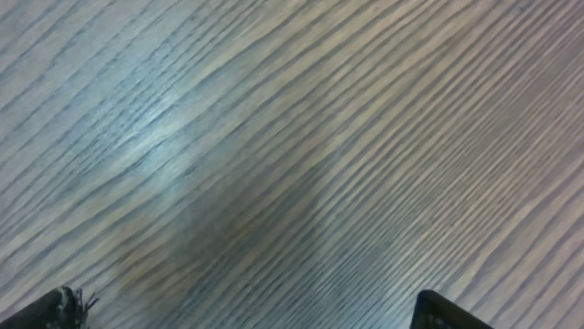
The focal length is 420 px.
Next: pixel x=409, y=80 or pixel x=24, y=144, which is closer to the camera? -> pixel x=24, y=144
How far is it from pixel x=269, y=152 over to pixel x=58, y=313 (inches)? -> 5.3 in
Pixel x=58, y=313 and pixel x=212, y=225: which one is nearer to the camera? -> pixel x=58, y=313
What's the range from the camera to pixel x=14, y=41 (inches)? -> 7.0 in
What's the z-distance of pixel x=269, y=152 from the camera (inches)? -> 8.0 in
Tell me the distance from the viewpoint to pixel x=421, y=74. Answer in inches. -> 8.7 in
